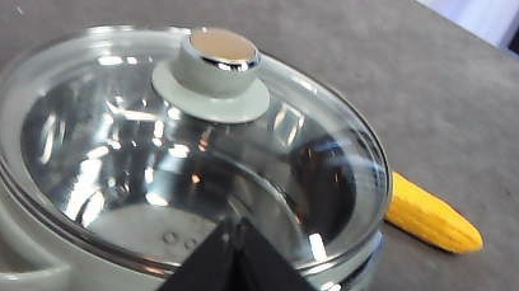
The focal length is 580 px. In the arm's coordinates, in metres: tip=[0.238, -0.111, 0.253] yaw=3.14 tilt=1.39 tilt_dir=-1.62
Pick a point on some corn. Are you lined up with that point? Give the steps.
Corn: pixel (431, 216)
Going straight down, the gripper lands: below the picture
Gap right in the picture ~ 0.224 m
Gap up in the picture ~ 0.299 m
Picture right, in the arm's axes = (cos(yaw), sin(yaw)) = (cos(3.14), sin(3.14)) = (-1.000, 0.002)
Picture up, in the arm's axes = (-sin(yaw), cos(yaw)) = (-0.002, -1.000)
Move = gap right * picture right + gap up * picture up = 0.224 * (-1.000, 0.002) + 0.299 * (-0.002, -1.000) = (-0.225, -0.299) m
Target = tip + move = (0.238, -0.111) + (-0.225, -0.299) = (0.013, -0.410) m
Distance to move = sqrt((-0.225)**2 + (-0.299)**2) = 0.374 m
Lined up (within 0.02 m)? 0.374 >= 0.02, so no
